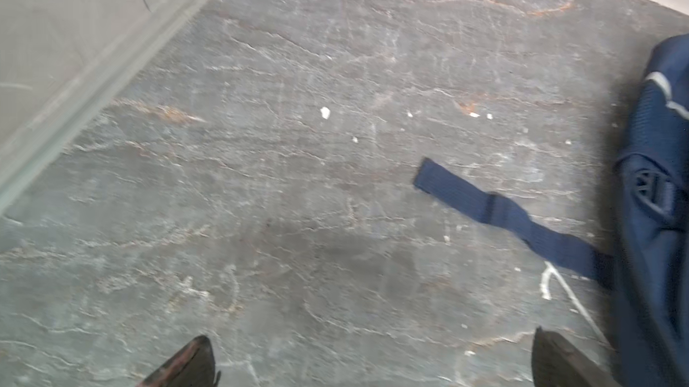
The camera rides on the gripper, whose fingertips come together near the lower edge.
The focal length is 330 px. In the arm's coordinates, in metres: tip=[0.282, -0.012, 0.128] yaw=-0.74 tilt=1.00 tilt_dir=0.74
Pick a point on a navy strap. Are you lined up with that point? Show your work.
Navy strap: pixel (508, 219)
Spot straight below the gripper: (346, 373)
Error right in the picture ~ 0.116 m
Error up in the picture ~ 0.092 m
Picture right, in the arm's axes = (cos(yaw), sin(yaw)) = (cos(-0.74), sin(-0.74)) = (0.738, -0.674)
Picture up, in the arm's axes = (-sin(yaw), cos(yaw)) = (0.674, 0.738)
Move = error right * picture right + error up * picture up = 0.116 * (0.738, -0.674) + 0.092 * (0.674, 0.738) = (0.148, -0.010) m
Goal = tip + move = (0.282, -0.012) + (0.148, -0.010) = (0.430, -0.022) m
Distance to move = sqrt(0.148**2 + (-0.010)**2) = 0.148 m
Lined up (within 0.02 m)? 0.148 >= 0.02, so no
